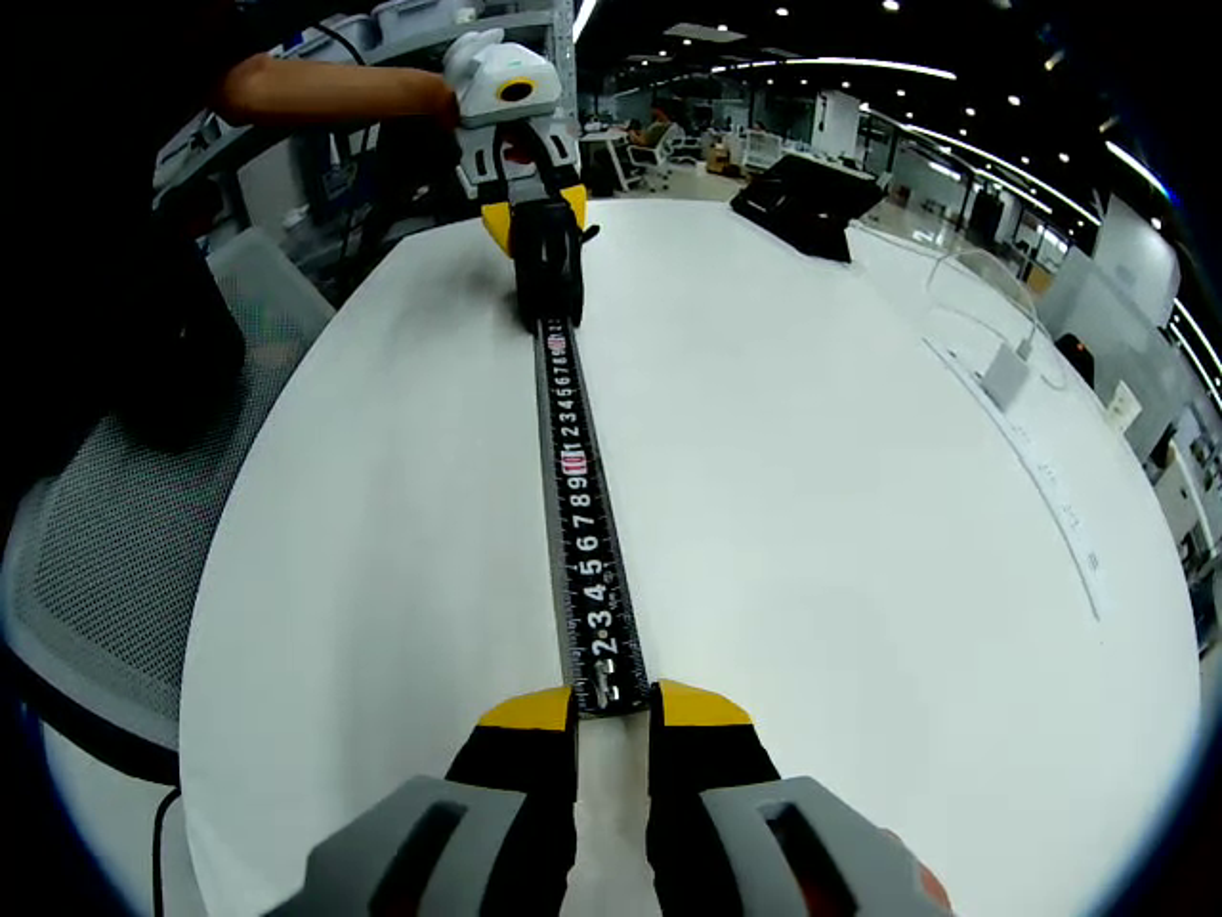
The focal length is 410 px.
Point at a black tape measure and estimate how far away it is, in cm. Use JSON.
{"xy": [608, 679], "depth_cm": 11.5}
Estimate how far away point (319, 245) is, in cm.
91.5
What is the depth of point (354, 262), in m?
0.825
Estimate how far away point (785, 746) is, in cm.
11.3
